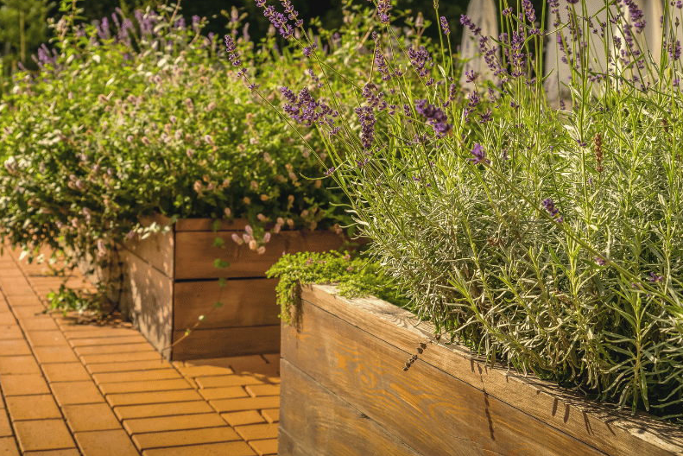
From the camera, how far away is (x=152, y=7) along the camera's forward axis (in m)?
5.25

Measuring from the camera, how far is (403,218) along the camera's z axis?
1764 mm

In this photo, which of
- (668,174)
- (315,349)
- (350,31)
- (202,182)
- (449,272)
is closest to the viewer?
(668,174)

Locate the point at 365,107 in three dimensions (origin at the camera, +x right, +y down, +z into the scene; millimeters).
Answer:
(57, -282, 1820)

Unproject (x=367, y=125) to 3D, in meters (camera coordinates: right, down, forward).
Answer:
(0.06, -0.23, 1.73)

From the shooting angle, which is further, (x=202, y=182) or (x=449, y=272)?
(x=202, y=182)

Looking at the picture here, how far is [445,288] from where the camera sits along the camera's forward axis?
1.67 metres

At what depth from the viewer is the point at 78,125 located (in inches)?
169

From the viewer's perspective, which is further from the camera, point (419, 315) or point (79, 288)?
point (79, 288)

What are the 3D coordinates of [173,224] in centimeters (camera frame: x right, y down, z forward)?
(-77, -2, 359)

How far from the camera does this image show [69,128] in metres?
4.29

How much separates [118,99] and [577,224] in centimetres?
315

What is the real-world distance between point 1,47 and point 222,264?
29.2 m

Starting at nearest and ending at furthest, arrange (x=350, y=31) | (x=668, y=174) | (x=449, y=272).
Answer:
1. (x=668, y=174)
2. (x=449, y=272)
3. (x=350, y=31)

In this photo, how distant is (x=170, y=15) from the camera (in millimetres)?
5158

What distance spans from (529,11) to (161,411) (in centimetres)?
217

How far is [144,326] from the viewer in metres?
4.10

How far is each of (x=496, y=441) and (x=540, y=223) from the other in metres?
0.45

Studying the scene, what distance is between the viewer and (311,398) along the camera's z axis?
7.73 ft

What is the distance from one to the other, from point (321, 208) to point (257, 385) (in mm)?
884

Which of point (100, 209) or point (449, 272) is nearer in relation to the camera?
point (449, 272)

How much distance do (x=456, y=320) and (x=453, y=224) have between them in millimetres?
263

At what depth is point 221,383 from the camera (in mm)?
3449
